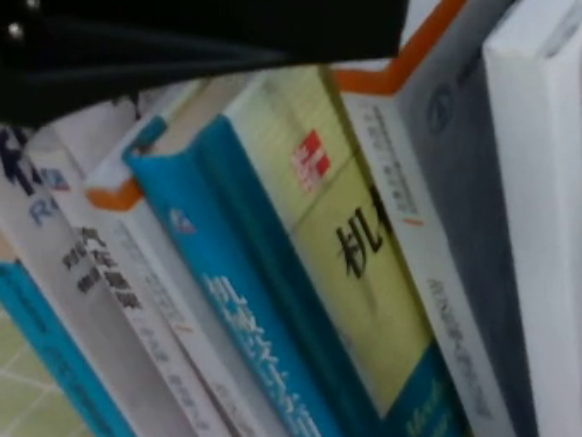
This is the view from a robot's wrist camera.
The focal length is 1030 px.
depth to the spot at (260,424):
30.2 cm
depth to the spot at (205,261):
25.7 cm
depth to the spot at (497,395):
31.4 cm
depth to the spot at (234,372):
29.0 cm
